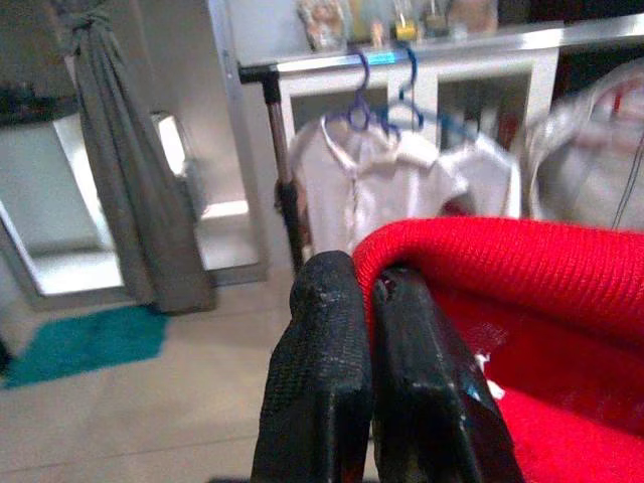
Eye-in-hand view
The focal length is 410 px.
pixel <393, 267> distance from lens (centimetres) ... 8.0
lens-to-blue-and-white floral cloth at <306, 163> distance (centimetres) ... no blue-and-white floral cloth in this image
can see the red cloth ... yep
